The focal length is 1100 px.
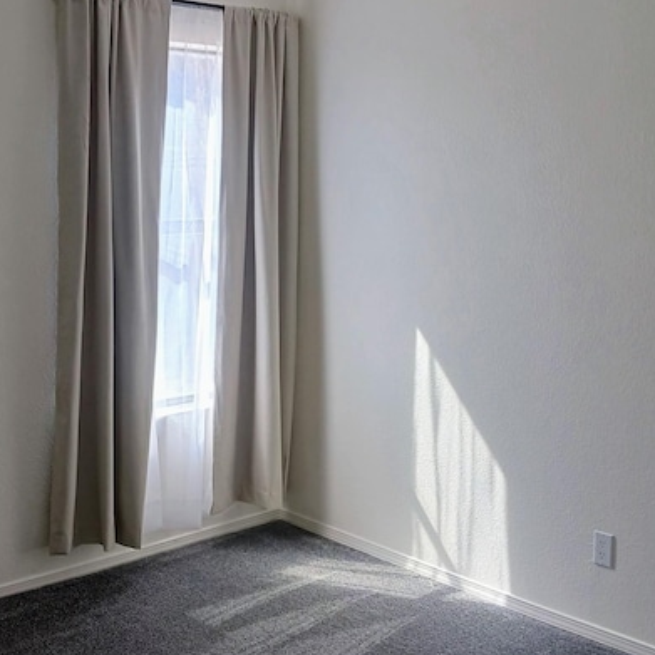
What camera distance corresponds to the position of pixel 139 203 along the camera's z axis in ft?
13.4

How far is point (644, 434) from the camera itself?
3634mm

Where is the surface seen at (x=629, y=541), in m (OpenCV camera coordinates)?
(0.99, 0.71, 3.72)

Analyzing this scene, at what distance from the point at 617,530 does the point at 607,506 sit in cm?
8

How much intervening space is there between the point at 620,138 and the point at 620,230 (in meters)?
0.30

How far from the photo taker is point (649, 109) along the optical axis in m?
3.51

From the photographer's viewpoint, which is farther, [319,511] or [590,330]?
[319,511]

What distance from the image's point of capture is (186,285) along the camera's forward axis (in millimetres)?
4419

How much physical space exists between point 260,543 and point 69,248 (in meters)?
1.53

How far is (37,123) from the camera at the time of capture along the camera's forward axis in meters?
3.91

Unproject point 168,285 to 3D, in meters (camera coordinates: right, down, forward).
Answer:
(-0.63, -0.17, 4.37)

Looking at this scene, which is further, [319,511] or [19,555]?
[319,511]

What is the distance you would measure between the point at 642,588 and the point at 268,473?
165 cm

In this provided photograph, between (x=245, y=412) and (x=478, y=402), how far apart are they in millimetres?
1098

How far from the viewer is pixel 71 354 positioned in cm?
399

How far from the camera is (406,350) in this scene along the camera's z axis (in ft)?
14.3

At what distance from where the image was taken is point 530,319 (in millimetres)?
3913

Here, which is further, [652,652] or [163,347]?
[163,347]

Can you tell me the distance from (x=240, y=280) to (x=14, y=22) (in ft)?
4.48

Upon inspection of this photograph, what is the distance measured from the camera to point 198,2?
4304 millimetres

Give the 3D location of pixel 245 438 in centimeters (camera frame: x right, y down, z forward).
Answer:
(-35, 47, 474)
